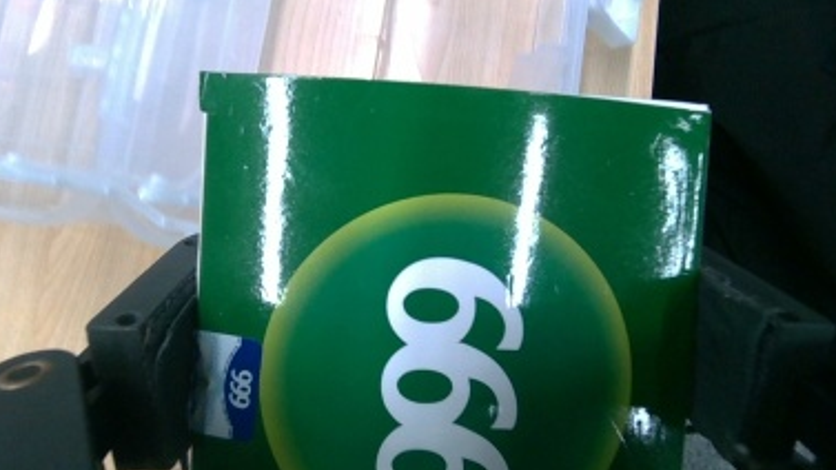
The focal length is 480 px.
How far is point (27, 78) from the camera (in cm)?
32.9
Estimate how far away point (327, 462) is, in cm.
7.5
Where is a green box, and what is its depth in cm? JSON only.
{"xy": [453, 229], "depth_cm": 7.3}
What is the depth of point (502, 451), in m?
0.074
